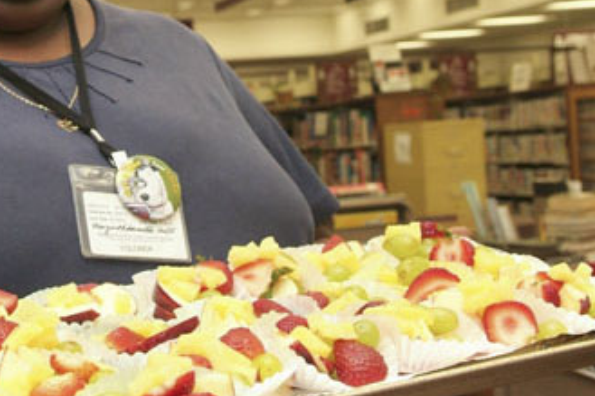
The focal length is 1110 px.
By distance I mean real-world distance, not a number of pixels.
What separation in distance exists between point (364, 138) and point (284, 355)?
341 inches

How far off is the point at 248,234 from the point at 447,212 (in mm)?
7181

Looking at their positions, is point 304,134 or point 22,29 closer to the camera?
point 22,29

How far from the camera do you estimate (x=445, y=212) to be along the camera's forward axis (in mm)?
8372

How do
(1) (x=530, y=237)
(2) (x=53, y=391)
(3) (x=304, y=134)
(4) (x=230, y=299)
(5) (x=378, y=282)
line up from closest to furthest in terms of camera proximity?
(2) (x=53, y=391) < (4) (x=230, y=299) < (5) (x=378, y=282) < (1) (x=530, y=237) < (3) (x=304, y=134)

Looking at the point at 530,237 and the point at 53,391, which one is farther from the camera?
the point at 530,237

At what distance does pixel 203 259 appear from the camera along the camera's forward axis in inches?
47.9

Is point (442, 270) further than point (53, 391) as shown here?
Yes

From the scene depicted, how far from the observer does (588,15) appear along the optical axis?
18147mm

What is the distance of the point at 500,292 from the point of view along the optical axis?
1197 millimetres

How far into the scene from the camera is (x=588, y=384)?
2.16 metres

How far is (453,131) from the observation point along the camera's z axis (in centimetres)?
825

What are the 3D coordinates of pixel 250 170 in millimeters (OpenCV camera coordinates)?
(-54, -31, 1269)

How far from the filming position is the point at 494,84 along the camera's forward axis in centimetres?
1272

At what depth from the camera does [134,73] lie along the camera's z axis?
125 centimetres

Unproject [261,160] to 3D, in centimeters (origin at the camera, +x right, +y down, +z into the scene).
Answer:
(-4, -4, 130)

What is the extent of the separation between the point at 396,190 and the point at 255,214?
24.2ft

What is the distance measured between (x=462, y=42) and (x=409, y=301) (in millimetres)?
20085

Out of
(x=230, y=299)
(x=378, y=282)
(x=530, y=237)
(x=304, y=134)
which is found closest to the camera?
(x=230, y=299)

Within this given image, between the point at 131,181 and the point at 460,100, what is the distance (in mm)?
11714

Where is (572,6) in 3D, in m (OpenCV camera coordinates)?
(3.95, -2.75, 16.11)

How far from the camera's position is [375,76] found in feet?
30.0

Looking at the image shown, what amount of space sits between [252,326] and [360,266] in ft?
0.99
